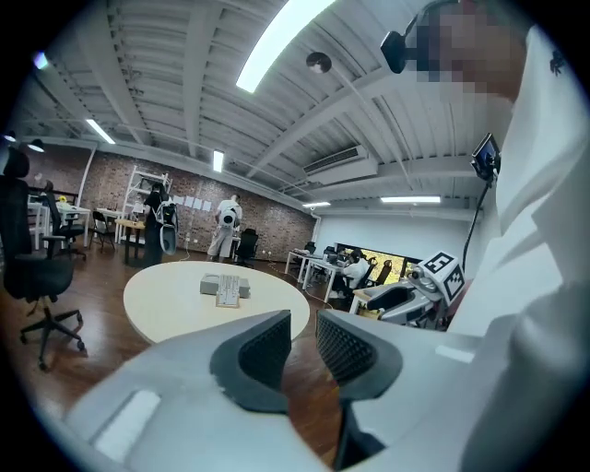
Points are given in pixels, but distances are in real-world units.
Operator: The spot at (233, 127) from the spot at (207, 186), distance? No need to be exact. Spell it out.
Robot: two hundred fourteen centimetres
Operator: what is distance of the spot at (233, 127) to the camera
No need to be exact. Spell it out.
Robot: two hundred fifteen centimetres
Operator: From the viewpoint of this shot, is the spot at (382, 159) under 400 centimetres away?
Robot: yes
Operator: Let me know the depth of the spot at (207, 186). No need to be exact. Spell it out.
Robot: three hundred sixty-one centimetres
Operator: Would you say the spot at (330, 172) or the spot at (332, 203) is farther from the camera?
Robot: the spot at (332, 203)
